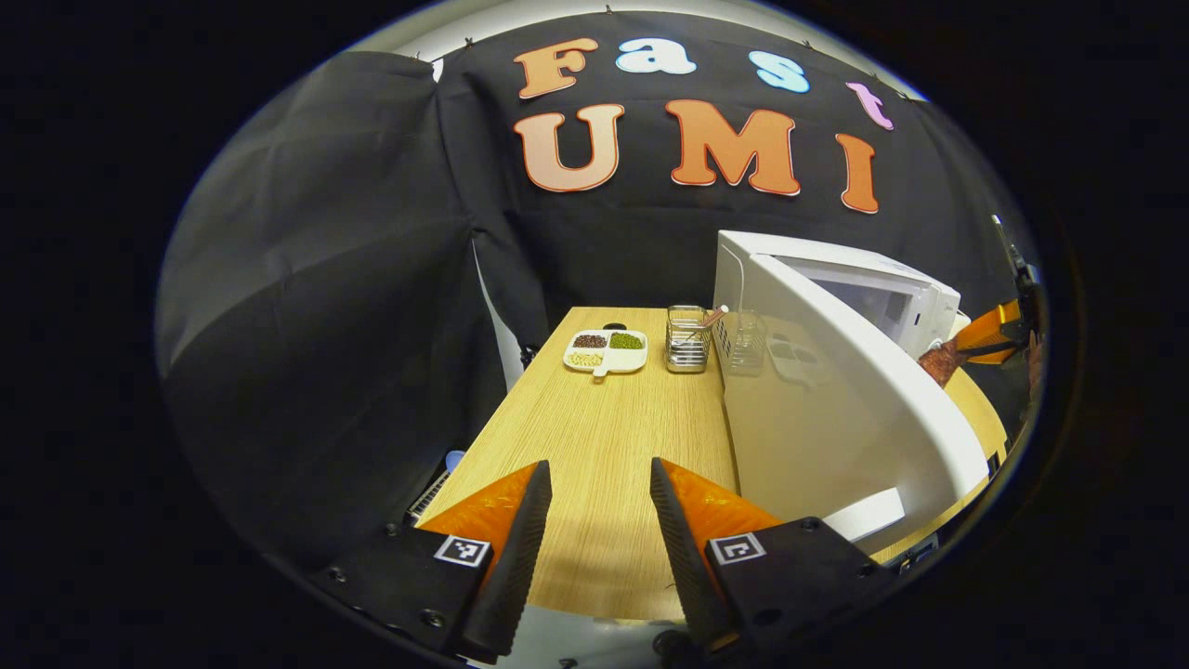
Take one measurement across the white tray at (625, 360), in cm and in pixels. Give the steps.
True size ≈ 16.2 cm
Opposite edges: (563, 354), (647, 354)
Size in the image = 647 − 563 = 84 px
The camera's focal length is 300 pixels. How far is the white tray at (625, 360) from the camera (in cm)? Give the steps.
Depth = focal length × true size / size in the image = 300 × 16.2 / 84 = 57.9 cm
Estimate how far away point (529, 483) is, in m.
0.113
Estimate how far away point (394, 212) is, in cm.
52.7
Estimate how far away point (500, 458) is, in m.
0.340
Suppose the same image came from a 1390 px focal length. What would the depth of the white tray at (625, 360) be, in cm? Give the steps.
Depth = focal length × true size / size in the image = 1390 × 16.2 / 84 = 268.1 cm
